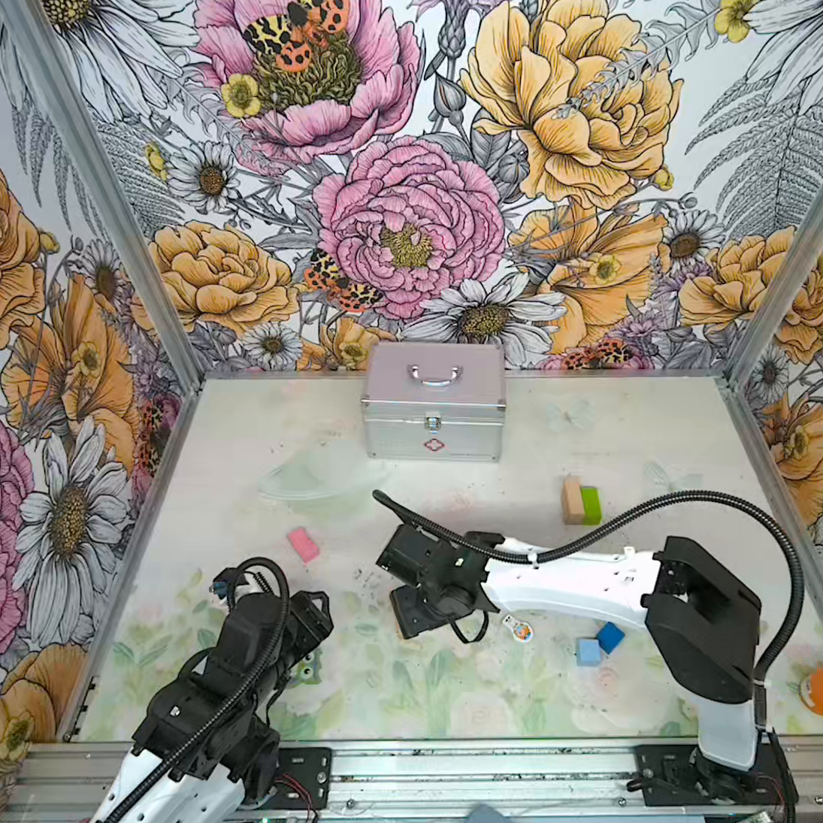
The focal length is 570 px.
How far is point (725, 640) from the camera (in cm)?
48.1
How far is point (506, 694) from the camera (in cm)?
82.9
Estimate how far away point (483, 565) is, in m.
0.605
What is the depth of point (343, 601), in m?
0.918
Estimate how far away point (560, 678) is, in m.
0.846
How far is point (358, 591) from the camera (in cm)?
92.1
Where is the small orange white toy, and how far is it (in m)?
(521, 631), 0.867 m
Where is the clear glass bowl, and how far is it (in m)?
(328, 486), 1.067 m
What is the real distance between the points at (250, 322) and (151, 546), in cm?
47.5
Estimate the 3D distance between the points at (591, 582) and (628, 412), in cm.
72.7
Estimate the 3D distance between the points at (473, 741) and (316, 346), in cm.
80.3
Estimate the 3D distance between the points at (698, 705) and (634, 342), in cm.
80.7
